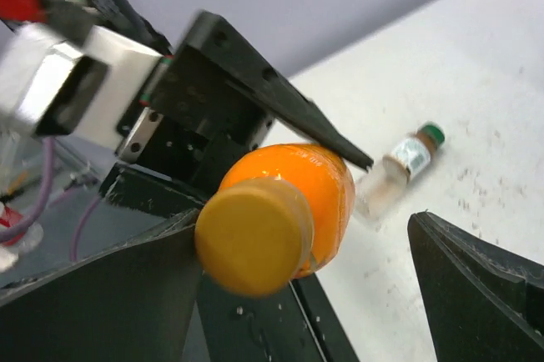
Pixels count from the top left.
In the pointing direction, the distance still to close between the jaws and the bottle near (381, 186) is 24.4 cm.
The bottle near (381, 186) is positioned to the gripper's right.
